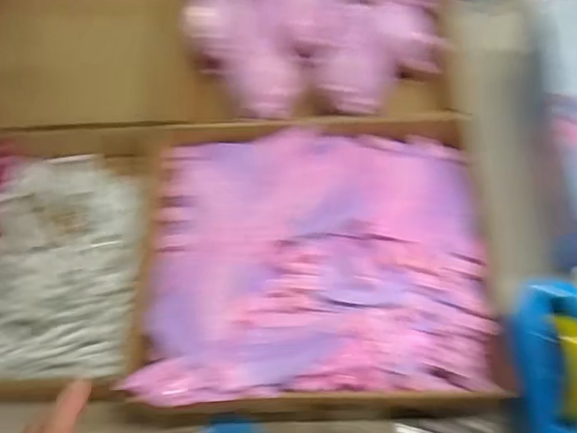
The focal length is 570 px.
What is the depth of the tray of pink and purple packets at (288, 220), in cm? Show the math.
Opposite edges: (165, 138), (494, 396)
Real size ~ 47.6 cm
Apparent size = sqrt((494 - 165)**2 + (396 - 138)**2) = 418 px
Distance from the camera = focal length * real size / apparent size = 570 * 47.6 / 418 = 64.9 cm
